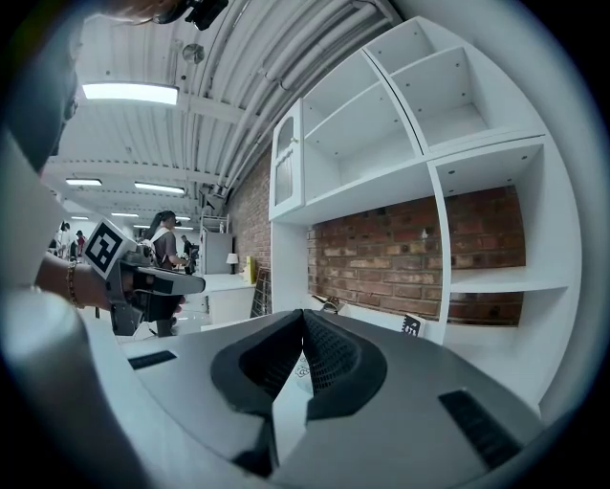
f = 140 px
am i right that pixel 336,127 is further from camera than pixel 363,272
Return a boolean. false
In this picture, how far from the camera is pixel 255,123? I need it in metres. 1.273
Let me check the distance from pixel 255,123 to pixel 269,159. I need it in metres. 0.453
Distance from pixel 363,272 to pixel 221,202? I need it in metres. 4.046
Is pixel 221,202 or pixel 269,159 the nearer one? pixel 269,159
Between pixel 337,149 and pixel 381,114, what's closest to the camera? pixel 381,114
Based on this photo, what's the distance between pixel 337,149 and pixel 336,127? I need it in metres. 0.143
